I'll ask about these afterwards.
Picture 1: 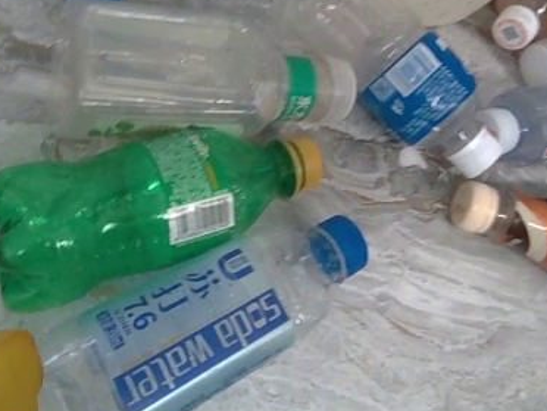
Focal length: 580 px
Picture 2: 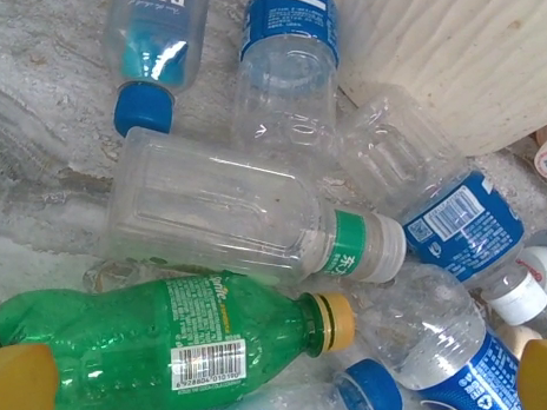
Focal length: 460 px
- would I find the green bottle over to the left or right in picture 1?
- Left.
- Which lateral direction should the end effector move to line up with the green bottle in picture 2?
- Left.
